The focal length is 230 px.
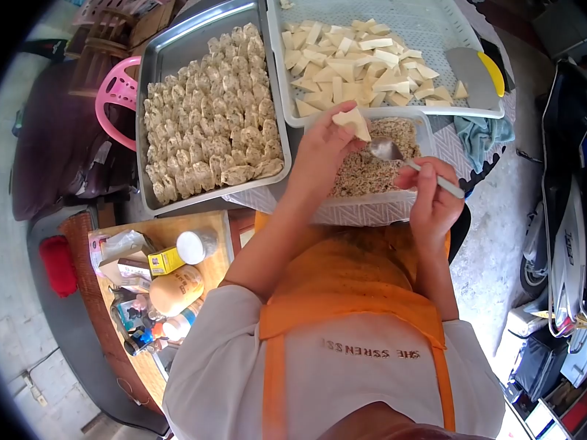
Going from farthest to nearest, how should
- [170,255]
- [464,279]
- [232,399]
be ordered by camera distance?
[464,279]
[170,255]
[232,399]

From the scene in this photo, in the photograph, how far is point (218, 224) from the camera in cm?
58.7

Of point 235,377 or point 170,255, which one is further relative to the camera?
point 170,255

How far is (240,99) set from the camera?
14.47 inches

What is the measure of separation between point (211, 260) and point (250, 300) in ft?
1.112

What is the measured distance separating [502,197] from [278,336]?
140.9cm

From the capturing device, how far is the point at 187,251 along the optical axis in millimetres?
506

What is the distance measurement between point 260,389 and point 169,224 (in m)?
0.587

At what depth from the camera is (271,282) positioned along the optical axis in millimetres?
333

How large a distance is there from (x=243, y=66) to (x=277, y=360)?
0.470m

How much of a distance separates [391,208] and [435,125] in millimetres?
198

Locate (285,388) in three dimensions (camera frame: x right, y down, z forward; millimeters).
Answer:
(-10, 141, 151)

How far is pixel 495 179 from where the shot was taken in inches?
34.00

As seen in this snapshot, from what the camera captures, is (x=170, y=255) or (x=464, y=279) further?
(x=464, y=279)

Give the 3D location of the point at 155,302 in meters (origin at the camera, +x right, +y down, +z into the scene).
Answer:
(-0.362, 0.204, 0.473)

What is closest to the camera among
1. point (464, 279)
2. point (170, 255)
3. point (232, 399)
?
point (232, 399)

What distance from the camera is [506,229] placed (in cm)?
90.8

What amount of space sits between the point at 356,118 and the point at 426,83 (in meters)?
0.241

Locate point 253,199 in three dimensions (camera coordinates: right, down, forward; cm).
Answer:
(-7.6, -3.9, 42.7)

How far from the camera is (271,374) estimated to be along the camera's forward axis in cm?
16.4

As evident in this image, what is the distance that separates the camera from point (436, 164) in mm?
207

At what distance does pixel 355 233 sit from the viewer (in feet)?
1.518
